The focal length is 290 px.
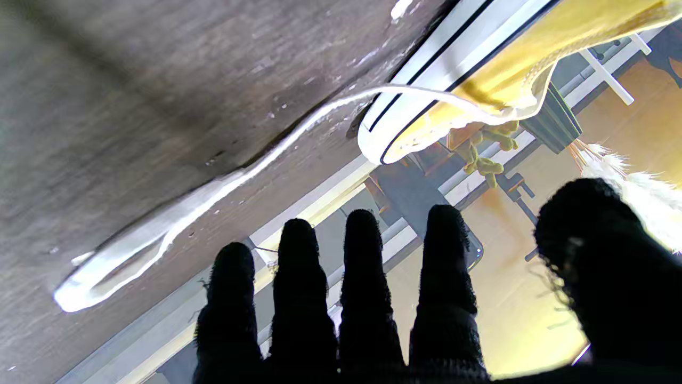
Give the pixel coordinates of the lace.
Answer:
(176,213)

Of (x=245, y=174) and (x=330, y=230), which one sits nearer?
(x=245, y=174)

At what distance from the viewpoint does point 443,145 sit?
0.570 m

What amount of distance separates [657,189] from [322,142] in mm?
776

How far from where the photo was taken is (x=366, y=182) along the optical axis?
555 millimetres

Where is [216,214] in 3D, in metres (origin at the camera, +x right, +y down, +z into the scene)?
(-0.100, 0.015, 0.239)

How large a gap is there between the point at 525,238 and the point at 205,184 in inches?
24.24

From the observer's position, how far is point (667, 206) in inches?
23.79

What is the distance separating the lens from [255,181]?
0.226 m

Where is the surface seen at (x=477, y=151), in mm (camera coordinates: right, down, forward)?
(276, -90, 575)

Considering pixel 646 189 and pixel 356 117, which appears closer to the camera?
pixel 356 117

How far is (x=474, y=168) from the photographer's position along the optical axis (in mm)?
572

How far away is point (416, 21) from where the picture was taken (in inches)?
5.63

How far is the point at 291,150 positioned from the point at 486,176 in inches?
19.15

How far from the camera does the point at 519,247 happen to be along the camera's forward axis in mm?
572

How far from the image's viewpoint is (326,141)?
0.885ft

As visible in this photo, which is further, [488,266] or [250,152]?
[488,266]

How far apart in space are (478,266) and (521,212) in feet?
0.459
